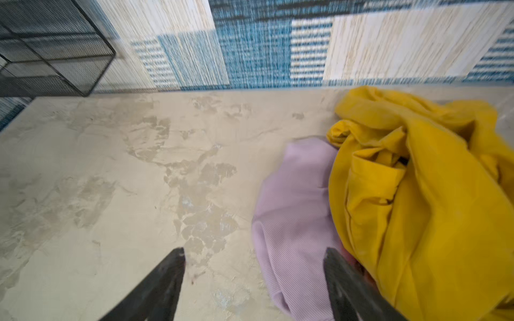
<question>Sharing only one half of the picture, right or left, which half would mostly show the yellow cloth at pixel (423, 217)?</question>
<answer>right</answer>
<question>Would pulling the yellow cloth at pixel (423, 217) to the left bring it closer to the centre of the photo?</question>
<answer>yes</answer>
